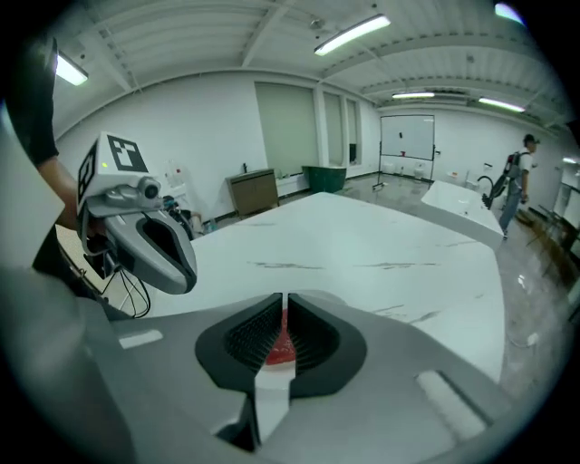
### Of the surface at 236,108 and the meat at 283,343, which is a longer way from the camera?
The surface at 236,108.

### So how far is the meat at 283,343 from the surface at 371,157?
577.5 cm.

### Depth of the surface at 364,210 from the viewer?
44.3 cm.

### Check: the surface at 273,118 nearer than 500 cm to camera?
Yes.

